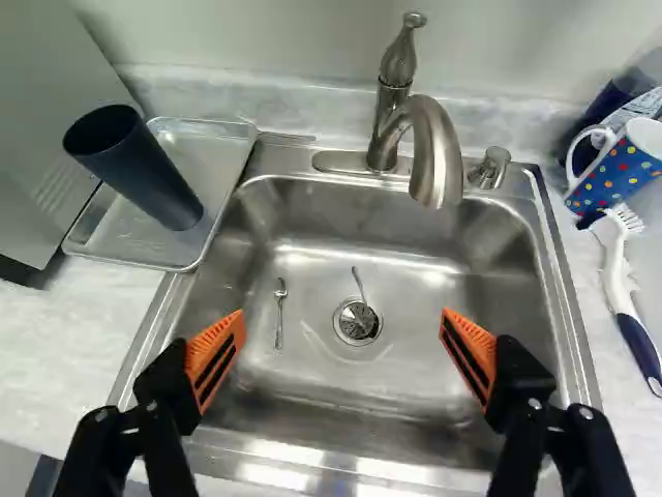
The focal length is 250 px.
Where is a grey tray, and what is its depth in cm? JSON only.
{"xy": [114, 232], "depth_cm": 41.2}
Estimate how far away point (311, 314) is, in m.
0.57
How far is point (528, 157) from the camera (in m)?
0.49
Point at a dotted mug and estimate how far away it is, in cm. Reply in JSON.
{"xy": [598, 181], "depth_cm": 37.6}
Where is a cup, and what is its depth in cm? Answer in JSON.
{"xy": [159, 188], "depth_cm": 33.6}
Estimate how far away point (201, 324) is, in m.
0.40
